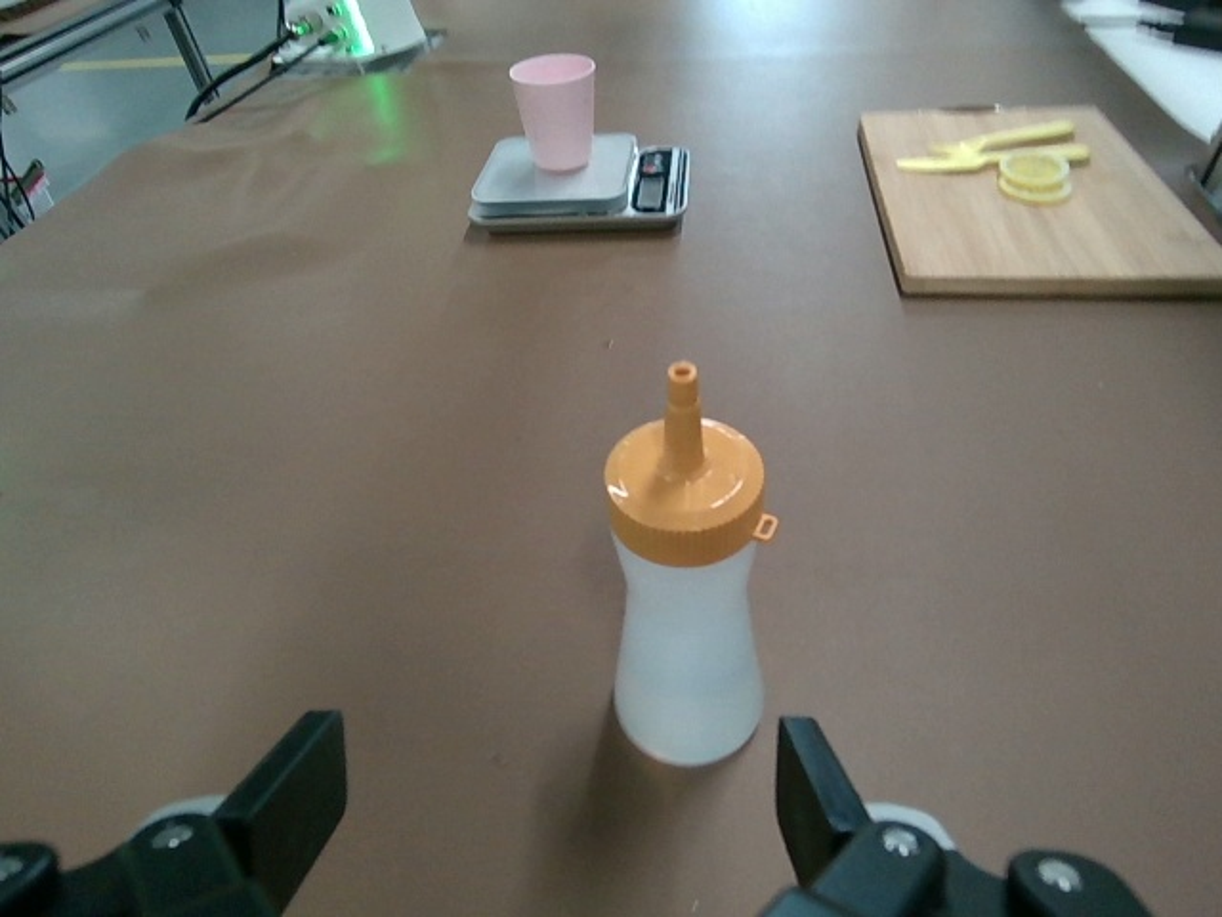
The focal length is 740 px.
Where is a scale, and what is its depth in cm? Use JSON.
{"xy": [631, 190], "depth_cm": 68.6}
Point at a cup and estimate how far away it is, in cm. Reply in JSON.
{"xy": [554, 85], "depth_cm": 62.1}
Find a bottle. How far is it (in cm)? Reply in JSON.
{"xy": [684, 476], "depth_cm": 24.0}
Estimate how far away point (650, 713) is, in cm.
31.9
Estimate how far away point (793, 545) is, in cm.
41.2
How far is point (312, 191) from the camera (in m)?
0.80
